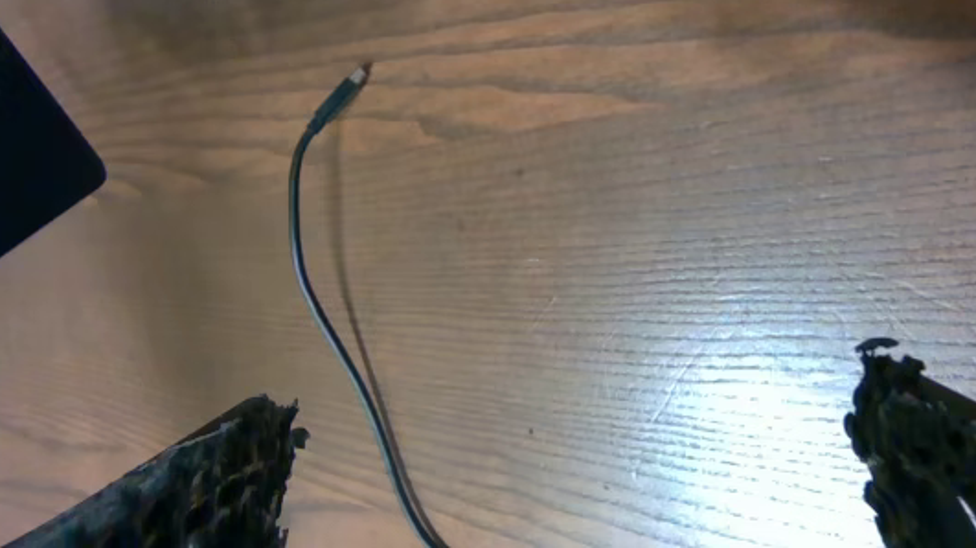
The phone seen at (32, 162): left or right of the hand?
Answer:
left
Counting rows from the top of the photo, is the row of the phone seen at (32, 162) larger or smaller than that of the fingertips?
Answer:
Smaller.
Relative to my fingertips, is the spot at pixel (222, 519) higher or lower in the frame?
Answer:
Lower.
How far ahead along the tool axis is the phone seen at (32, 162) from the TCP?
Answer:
Roughly 0.130 m.
